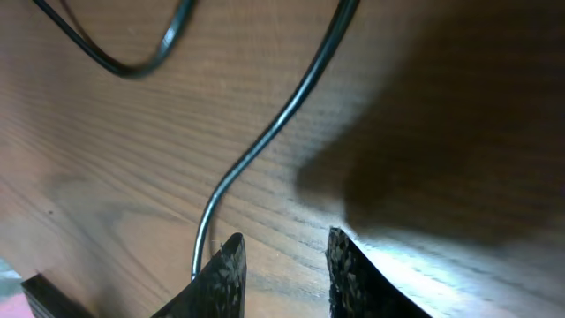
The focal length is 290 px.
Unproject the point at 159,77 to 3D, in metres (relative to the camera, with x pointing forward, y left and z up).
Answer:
(0.133, 0.056, 0.037)

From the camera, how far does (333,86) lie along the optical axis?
91 millimetres

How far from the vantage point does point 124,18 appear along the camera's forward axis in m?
0.133

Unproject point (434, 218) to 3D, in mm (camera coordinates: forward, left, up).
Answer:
(87, -47, -19)

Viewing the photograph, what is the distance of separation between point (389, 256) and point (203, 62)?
0.102 meters

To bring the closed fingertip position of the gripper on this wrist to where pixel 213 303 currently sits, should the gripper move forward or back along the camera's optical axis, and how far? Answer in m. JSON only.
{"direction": "back", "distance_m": 0.033}

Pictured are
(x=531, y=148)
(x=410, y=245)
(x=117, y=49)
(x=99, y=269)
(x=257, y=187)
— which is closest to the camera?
(x=531, y=148)

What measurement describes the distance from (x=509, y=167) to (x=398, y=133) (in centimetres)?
2.8

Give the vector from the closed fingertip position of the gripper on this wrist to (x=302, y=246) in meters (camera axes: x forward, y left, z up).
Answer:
(0.024, -0.009, -0.002)

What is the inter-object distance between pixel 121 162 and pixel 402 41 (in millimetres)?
168

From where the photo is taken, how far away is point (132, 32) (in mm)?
132

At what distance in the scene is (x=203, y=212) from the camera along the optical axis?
0.144m

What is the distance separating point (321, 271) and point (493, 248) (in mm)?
61

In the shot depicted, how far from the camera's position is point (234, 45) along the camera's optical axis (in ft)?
0.346

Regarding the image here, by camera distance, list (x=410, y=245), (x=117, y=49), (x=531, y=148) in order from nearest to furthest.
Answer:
1. (x=531, y=148)
2. (x=410, y=245)
3. (x=117, y=49)

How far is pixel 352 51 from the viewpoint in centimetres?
8.4

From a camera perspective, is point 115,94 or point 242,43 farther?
point 115,94

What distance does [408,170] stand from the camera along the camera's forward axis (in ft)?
0.284

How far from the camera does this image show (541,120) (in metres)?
0.067

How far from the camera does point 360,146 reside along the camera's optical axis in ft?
0.302

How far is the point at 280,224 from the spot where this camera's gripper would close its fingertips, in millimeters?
27

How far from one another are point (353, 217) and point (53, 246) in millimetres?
357

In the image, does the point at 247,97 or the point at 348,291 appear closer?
the point at 348,291

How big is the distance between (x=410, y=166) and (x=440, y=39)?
0.036 m

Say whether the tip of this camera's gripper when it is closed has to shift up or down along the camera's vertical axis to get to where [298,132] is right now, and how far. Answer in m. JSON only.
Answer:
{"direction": "up", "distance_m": 0.044}

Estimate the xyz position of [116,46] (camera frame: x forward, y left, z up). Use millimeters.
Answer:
(142, 81, 56)
